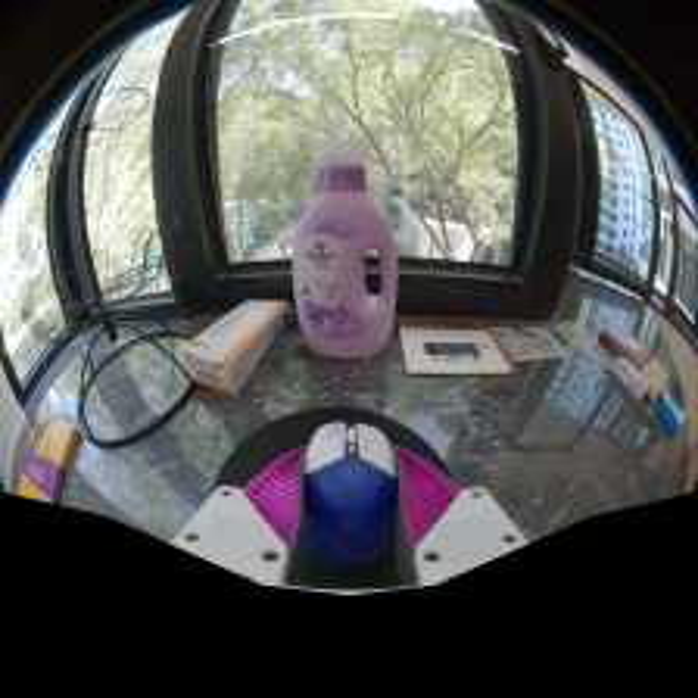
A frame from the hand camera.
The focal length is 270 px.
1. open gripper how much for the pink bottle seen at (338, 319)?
around 0.114 m
